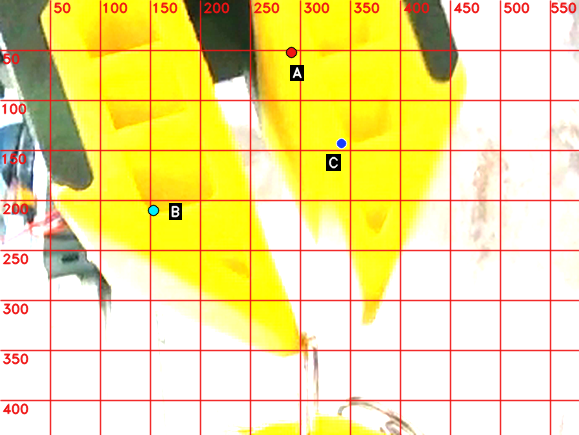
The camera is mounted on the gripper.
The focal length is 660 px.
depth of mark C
9.6 centimeters

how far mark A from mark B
3.2 centimeters

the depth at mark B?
10.1 centimeters

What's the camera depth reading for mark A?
9.8 centimeters

